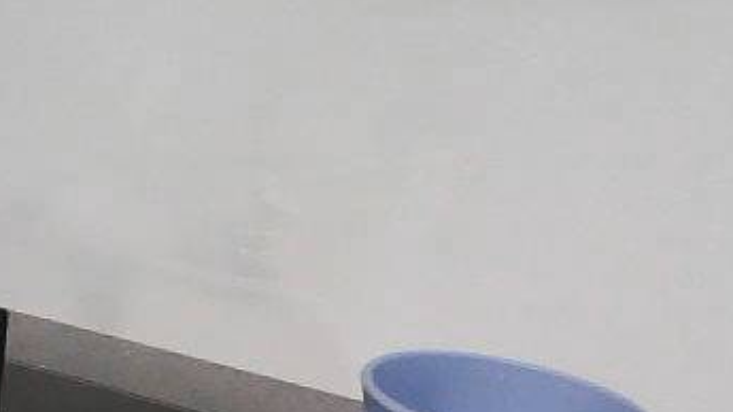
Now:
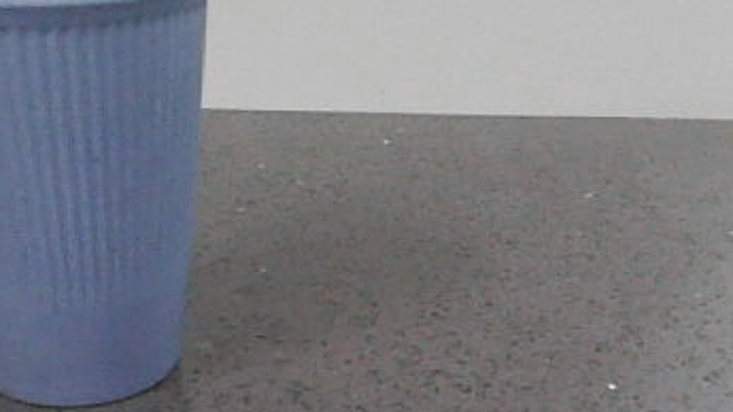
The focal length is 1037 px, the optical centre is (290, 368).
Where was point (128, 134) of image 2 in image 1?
out of view
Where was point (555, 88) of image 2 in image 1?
out of view
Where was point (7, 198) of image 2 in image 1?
out of view
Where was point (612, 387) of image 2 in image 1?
out of view
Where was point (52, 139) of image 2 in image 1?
out of view
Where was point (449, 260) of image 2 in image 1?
out of view
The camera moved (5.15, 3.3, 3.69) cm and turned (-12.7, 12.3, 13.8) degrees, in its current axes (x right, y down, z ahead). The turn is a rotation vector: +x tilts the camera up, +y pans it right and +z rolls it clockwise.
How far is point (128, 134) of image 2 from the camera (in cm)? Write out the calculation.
Match in image 1: out of view, so can't triangulate
Estimated depth ≈ 24.1 cm
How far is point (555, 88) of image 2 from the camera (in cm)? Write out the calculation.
Match in image 1: out of view, so can't triangulate
Estimated depth ≈ 54.6 cm
